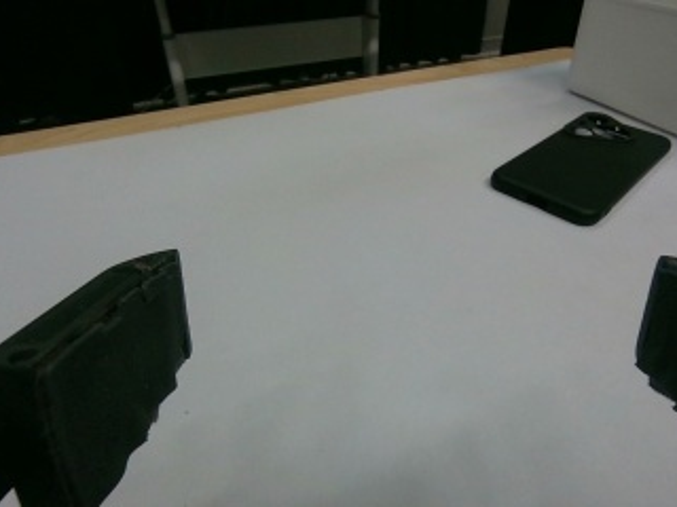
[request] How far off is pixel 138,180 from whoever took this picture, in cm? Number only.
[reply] 32.6
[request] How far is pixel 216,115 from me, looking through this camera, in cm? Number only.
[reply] 46.6
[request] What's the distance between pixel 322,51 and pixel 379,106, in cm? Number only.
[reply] 149.1
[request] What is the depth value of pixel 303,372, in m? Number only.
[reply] 0.196
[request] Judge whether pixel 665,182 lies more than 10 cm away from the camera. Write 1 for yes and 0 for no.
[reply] 1
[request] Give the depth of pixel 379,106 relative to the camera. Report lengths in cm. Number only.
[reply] 43.0
